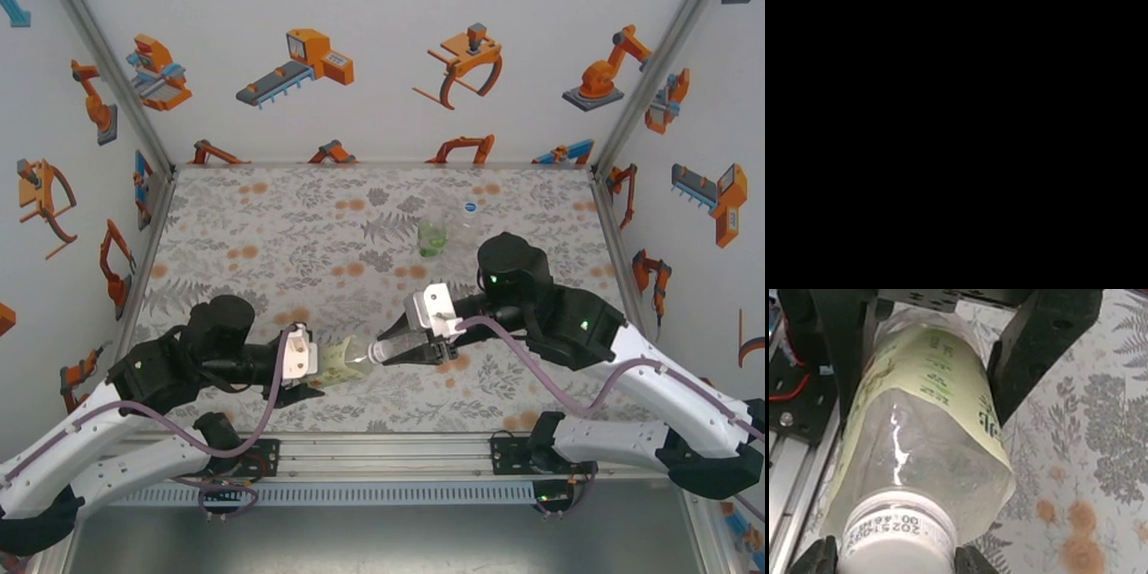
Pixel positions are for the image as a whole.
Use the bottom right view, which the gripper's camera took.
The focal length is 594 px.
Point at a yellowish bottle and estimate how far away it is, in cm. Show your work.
Location: (924, 416)
Edges: (839, 452), (1006, 502)
Apparent size = √((1006 − 839)² + (502 − 452)²) = 174 px
True size ≈ 5.5 cm
Distance = focal length × true size / apparent size = 594 × 5.5 / 174 = 18.8 cm
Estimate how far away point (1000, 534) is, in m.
0.550
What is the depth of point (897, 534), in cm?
13.7
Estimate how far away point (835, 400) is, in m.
0.559
